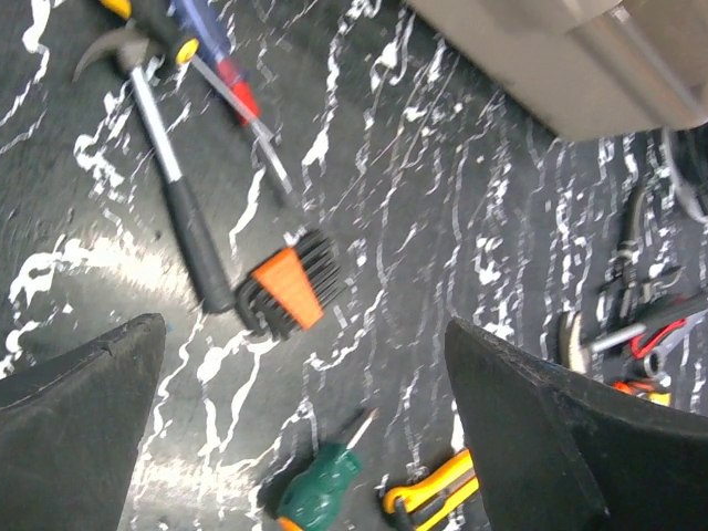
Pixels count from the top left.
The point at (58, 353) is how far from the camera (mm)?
231

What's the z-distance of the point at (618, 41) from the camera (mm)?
358

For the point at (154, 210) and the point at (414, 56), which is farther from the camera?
point at (414, 56)

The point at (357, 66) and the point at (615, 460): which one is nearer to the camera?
point at (615, 460)

